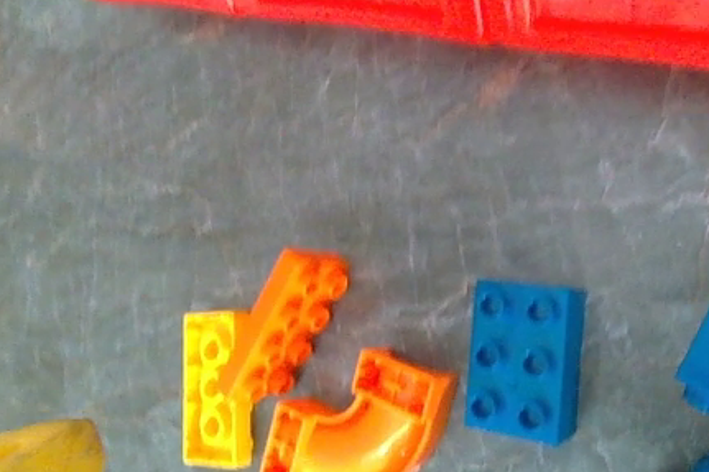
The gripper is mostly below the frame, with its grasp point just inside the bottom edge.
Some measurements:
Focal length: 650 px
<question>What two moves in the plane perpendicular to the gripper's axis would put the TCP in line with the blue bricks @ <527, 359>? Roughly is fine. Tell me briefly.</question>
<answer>It's 0.03 m right and 0.06 m down.</answer>
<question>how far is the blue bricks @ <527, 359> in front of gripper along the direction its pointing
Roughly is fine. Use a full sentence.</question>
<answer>In the gripper's forward direction, the gap from the tips to the blue bricks @ <527, 359> measures 0.09 m.</answer>
